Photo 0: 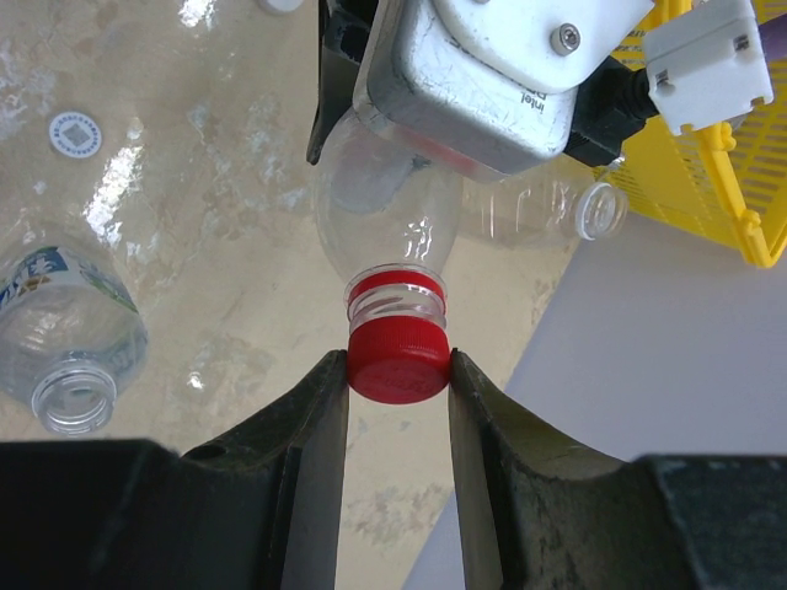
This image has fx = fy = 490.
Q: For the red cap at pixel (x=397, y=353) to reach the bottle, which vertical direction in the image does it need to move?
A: up
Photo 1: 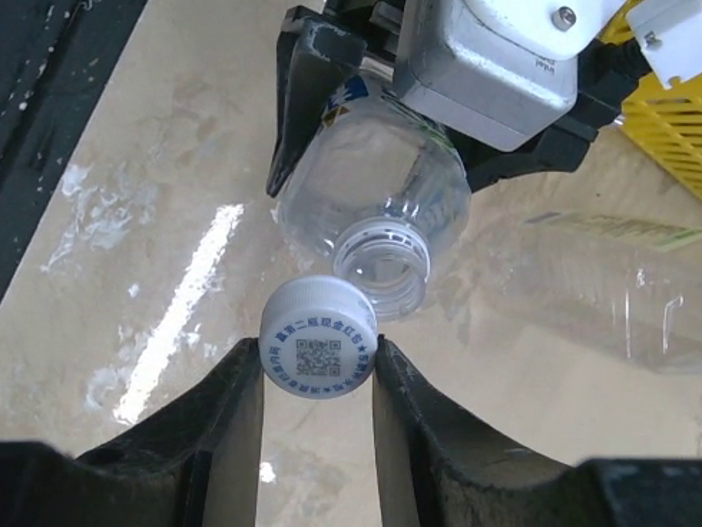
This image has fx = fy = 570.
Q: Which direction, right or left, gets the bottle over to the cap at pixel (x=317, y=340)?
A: left
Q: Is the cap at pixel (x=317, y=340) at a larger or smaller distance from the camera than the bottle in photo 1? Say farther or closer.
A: closer
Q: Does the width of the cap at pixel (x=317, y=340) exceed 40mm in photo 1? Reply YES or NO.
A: NO
